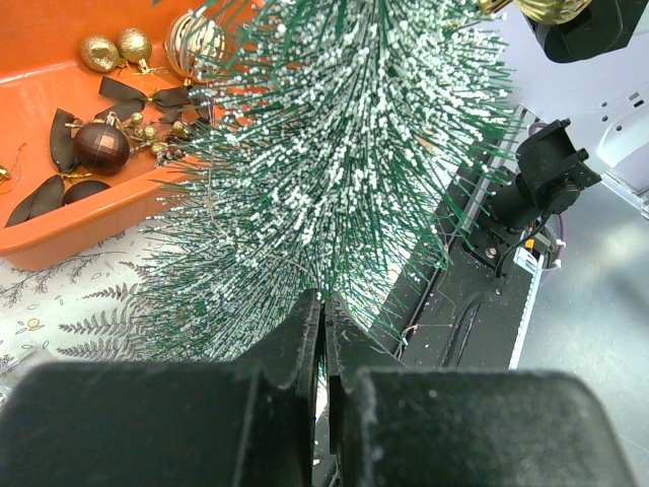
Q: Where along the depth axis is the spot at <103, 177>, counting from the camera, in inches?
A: 15.3
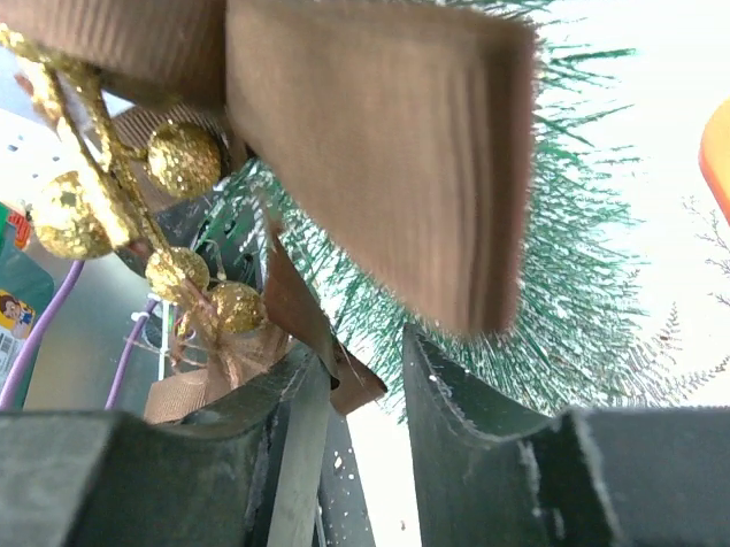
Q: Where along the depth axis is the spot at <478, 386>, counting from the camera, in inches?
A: 3.6
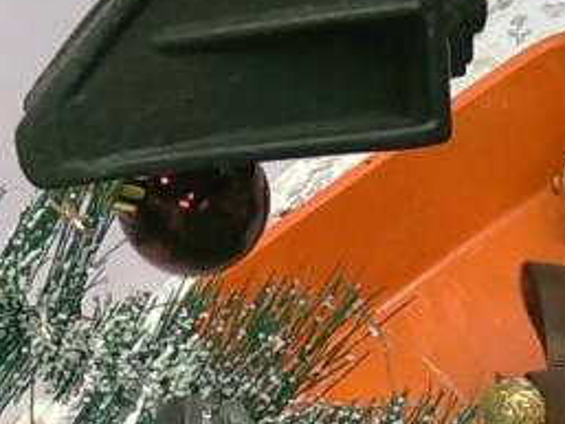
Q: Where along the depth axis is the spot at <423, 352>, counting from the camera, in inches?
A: 24.4
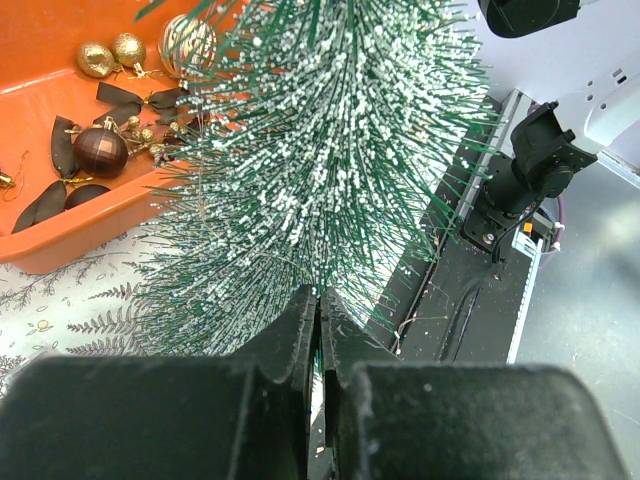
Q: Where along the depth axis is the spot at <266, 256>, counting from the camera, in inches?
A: 5.9
